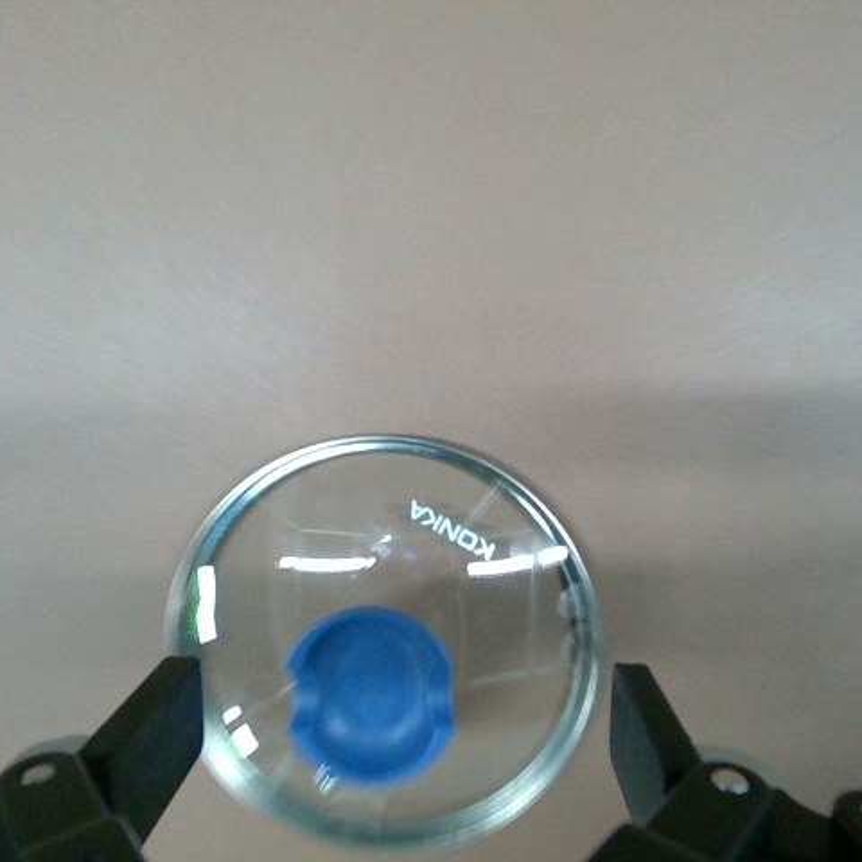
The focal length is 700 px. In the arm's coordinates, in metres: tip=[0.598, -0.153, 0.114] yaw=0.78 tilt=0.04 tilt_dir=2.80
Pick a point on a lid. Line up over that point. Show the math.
Lid: pixel (376, 681)
Spot straight below the gripper: (431, 578)
Error right in the picture ≈ -0.018 m
Error up in the picture ≈ -0.023 m
Picture right, in the arm's axes = (cos(yaw), sin(yaw)) = (cos(0.78), sin(0.78)) = (0.711, 0.703)
Picture up, in the arm's axes = (-sin(yaw), cos(yaw)) = (-0.703, 0.711)
Move = error right * picture right + error up * picture up = -0.018 * (0.711, 0.703) + (-0.023) * (-0.703, 0.711) = (0.003, -0.029) m
Target = tip + move = (0.598, -0.153) + (0.003, -0.029) = (0.601, -0.182) m
Distance to move = sqrt(0.003^2 + (-0.029)^2) = 0.029 m
Lined up before moving (within 0.02 m)? 0.029 >= 0.02, so no
